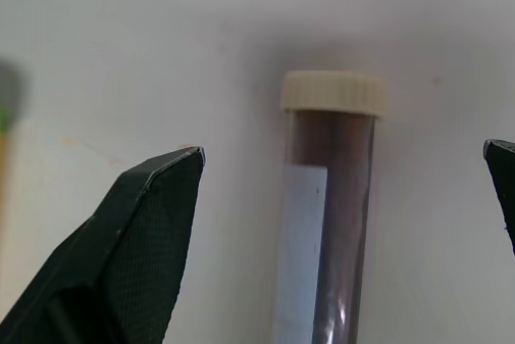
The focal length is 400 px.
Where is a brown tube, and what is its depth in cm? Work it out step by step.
Position in the image: (322, 223)
Edge pixels: (283, 217), (365, 221)
Apparent size = √((365 - 283)² + (221 - 217)²) = 82 px
Actual size ≈ 2.6 cm
Distance = focal length · actual size / apparent size = 400 · 2.6 / 82 = 12.7 cm
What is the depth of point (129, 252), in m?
0.062
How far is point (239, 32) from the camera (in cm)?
15.7
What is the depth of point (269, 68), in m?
0.154
